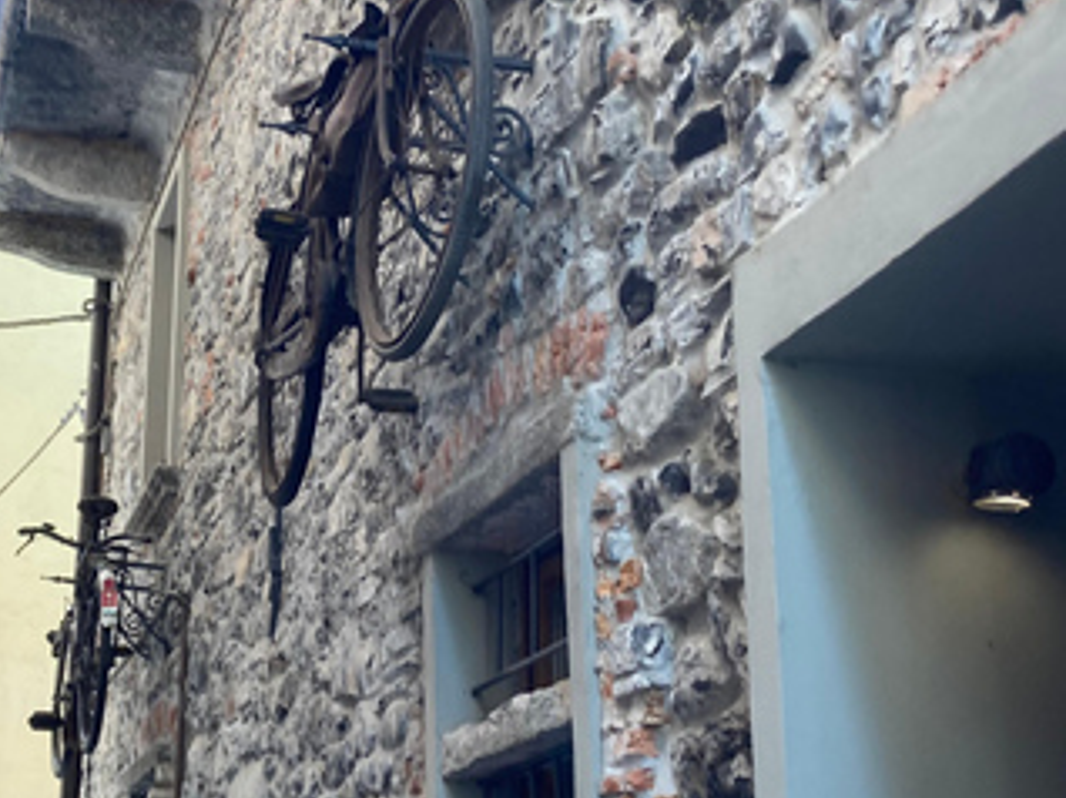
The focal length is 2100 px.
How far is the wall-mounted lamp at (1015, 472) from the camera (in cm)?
299.0
